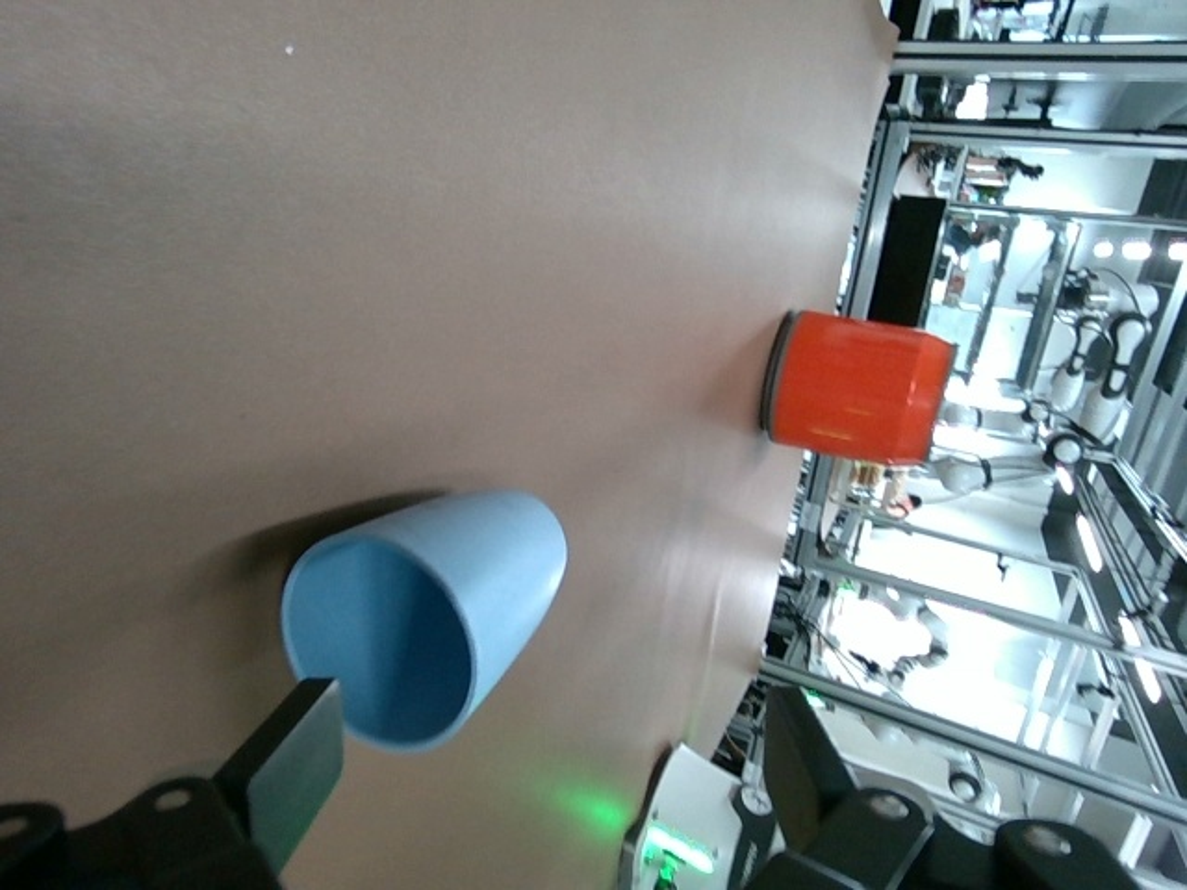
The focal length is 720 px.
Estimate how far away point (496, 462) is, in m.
0.36
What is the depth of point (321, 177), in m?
0.22
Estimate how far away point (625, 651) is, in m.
0.63
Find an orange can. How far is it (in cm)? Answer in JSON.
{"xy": [855, 388], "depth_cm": 84.9}
